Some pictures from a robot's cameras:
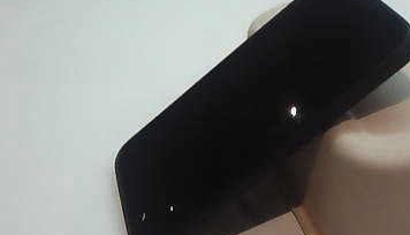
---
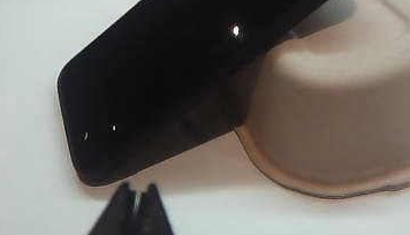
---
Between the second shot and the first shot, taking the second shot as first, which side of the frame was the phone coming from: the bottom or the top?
The top.
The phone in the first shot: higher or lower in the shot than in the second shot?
Lower.
